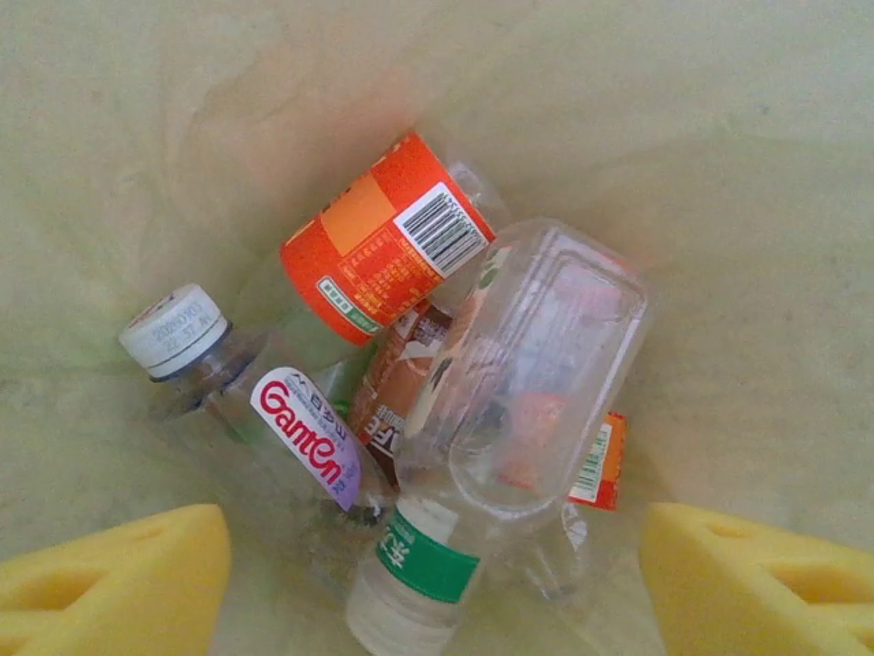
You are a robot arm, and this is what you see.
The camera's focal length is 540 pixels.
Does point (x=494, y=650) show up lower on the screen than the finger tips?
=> yes
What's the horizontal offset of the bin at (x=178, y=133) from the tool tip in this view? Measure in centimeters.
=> left by 7.4
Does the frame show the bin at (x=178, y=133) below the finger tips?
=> no
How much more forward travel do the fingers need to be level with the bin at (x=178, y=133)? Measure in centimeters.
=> 9.8
